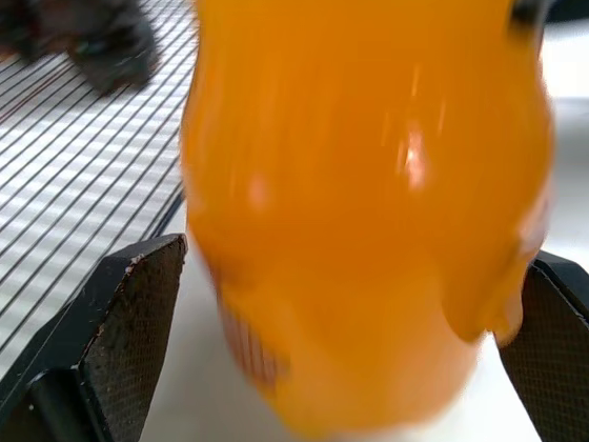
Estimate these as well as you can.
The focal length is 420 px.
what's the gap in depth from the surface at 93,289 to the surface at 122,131 20.4 cm
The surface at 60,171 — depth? 25.3 cm
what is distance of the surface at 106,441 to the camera 6.2 cm
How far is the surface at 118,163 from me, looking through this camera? 24.8 cm
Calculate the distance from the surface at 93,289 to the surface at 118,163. 20.1 cm
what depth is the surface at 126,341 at 6.7 cm
